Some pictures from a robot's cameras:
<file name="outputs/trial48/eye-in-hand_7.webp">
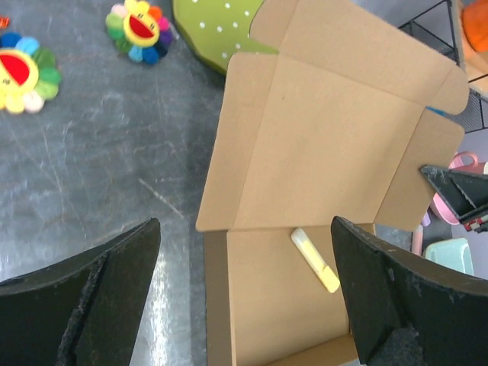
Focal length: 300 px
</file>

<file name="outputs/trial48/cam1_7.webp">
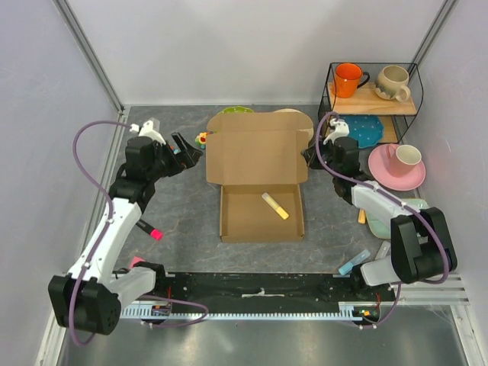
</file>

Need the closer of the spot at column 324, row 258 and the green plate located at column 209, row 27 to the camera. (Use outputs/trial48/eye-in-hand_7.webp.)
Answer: green plate located at column 209, row 27
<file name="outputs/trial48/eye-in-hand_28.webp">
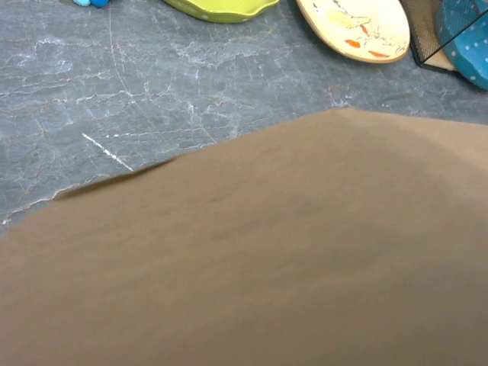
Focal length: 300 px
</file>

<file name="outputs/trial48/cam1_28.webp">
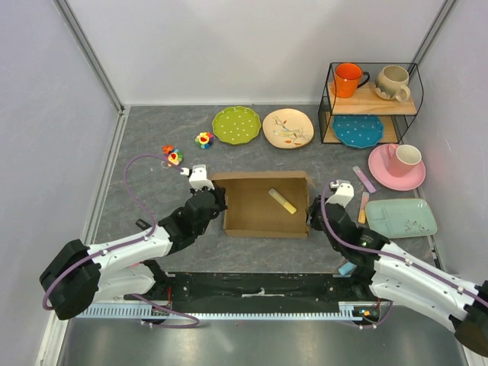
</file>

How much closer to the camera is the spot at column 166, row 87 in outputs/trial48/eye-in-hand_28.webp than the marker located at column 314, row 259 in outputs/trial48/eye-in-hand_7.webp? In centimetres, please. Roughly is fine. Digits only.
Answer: 15
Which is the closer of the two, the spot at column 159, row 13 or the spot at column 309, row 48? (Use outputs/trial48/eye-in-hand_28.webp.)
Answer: spot at column 159, row 13
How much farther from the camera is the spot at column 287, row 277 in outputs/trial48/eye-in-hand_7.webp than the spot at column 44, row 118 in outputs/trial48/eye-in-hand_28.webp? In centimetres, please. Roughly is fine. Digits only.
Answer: 18
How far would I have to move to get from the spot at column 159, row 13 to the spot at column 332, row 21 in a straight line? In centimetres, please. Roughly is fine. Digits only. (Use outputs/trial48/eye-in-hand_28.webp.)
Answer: 23
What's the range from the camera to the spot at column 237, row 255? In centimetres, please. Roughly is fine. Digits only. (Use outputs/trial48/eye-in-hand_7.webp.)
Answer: 38
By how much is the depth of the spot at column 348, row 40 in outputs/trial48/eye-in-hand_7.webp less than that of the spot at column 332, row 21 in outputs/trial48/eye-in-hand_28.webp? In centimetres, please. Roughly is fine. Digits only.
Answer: 13
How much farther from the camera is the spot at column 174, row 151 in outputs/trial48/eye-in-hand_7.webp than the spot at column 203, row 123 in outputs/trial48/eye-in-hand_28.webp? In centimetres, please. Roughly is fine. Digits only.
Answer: 6
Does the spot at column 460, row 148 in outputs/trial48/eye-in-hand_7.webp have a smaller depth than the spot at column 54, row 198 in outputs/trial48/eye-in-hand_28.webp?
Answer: no
